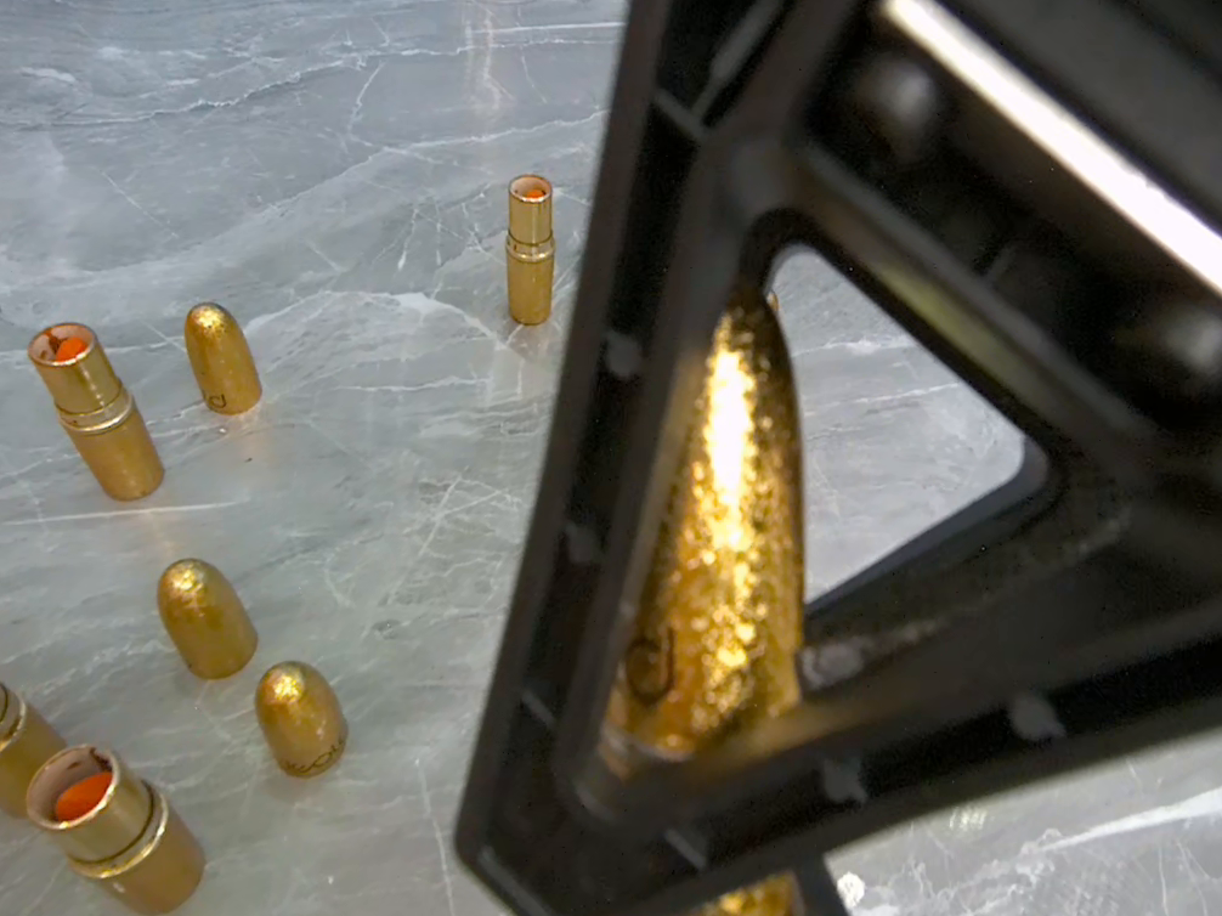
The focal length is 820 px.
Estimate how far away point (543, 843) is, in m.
0.071
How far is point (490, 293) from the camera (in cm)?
35.9
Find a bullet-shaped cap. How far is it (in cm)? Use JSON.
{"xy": [204, 616], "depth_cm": 22.3}
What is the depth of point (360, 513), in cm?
28.2
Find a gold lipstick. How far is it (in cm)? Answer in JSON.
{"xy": [98, 414], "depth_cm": 24.4}
